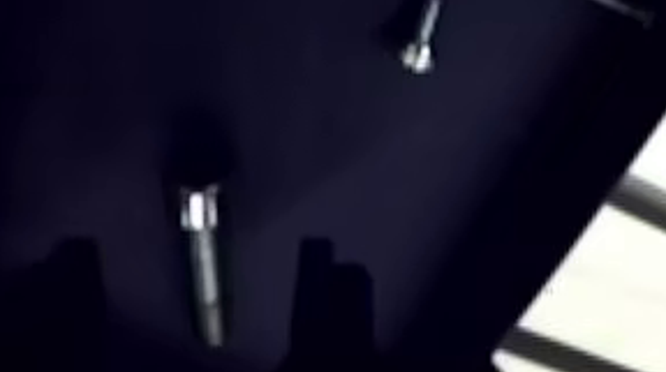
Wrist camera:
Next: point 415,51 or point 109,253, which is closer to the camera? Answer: Point 415,51
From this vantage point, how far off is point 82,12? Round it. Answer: Roughly 17 cm
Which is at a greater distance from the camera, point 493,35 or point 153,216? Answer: Point 153,216
